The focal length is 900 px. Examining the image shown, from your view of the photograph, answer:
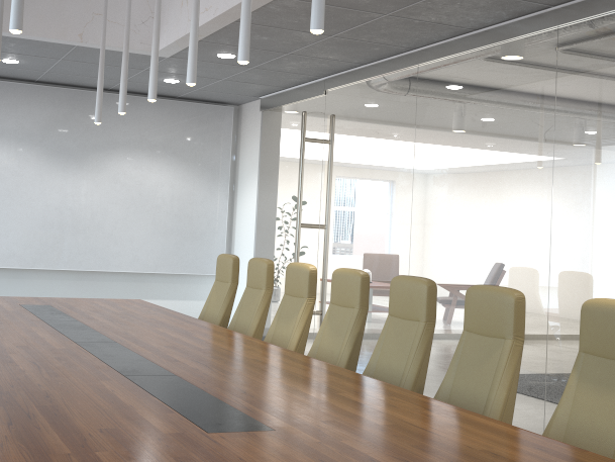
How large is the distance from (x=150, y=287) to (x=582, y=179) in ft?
24.7

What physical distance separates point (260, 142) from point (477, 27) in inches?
201

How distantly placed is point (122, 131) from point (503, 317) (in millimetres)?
8691

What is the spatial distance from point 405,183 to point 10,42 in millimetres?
4453

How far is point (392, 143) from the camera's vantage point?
918 cm

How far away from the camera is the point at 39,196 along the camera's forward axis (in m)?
11.9

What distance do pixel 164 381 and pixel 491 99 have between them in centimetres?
454

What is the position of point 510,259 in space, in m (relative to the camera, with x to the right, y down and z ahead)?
(1.66, 0.23, 7.42)

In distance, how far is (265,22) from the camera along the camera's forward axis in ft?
26.1

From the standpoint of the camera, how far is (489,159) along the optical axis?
7.72 meters

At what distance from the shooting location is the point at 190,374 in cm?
449

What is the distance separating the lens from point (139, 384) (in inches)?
162

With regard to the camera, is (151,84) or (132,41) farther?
(132,41)

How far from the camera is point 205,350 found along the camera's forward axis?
5422 mm

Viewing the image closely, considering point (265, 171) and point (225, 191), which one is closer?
point (265, 171)

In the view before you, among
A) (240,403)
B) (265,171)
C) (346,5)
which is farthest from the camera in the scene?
(265,171)

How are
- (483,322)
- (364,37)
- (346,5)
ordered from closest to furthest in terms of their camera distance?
1. (483,322)
2. (346,5)
3. (364,37)

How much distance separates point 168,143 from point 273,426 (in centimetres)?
963

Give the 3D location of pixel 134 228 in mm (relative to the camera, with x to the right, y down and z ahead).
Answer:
(-2416, -28, 12463)

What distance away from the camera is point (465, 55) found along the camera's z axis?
8.10 meters

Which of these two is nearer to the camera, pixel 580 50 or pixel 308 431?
pixel 308 431

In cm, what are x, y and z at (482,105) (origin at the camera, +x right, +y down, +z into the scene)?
(153, -110, 784)

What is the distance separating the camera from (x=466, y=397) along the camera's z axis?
15.6 feet
